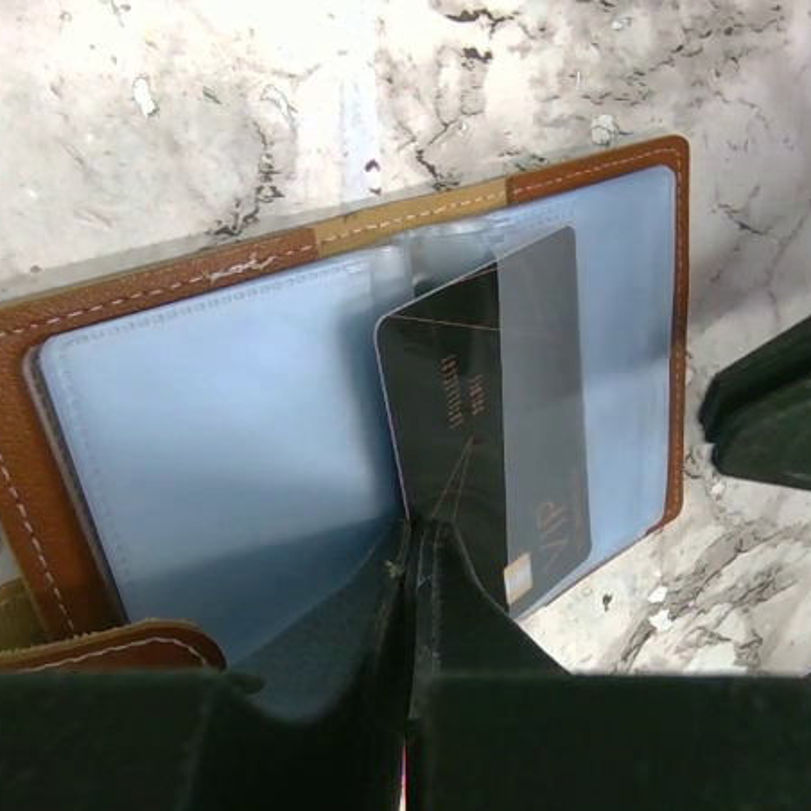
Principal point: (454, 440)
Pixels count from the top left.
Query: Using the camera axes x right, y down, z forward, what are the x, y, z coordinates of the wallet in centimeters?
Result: -1.2, -1.3, 13.7
